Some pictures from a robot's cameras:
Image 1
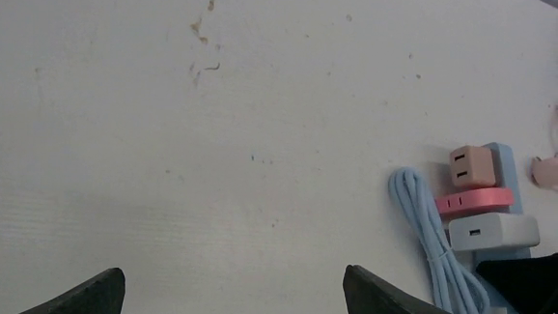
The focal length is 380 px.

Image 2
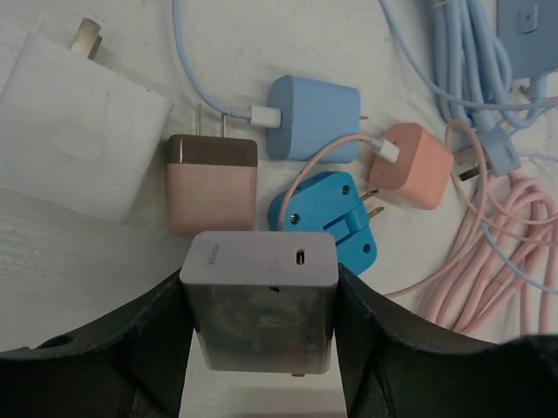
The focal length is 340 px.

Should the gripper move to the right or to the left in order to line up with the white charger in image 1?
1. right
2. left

1

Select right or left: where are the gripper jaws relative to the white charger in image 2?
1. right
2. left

1

